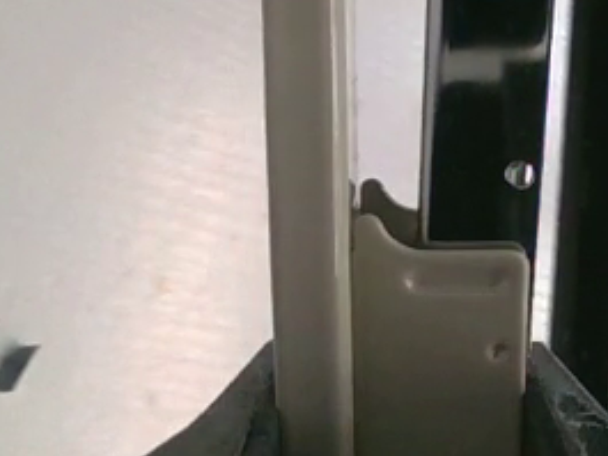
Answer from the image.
Is the camera more than 6 inches away from pixel (x=177, y=276)? Yep
How far is pixel (x=604, y=193) from me, looking through this camera? I need it in inches. Roughly is fine. Tell me briefly. I'd estimate 16 inches.
Which of pixel (x=106, y=156) or pixel (x=287, y=221) is the shorter distance from the camera? Tell me briefly. Pixel (x=287, y=221) is in front.
how far apart pixel (x=604, y=193) and pixel (x=177, y=276)
I need it in inches. Roughly is fine. Tell me briefly. Somewhere around 8 inches.
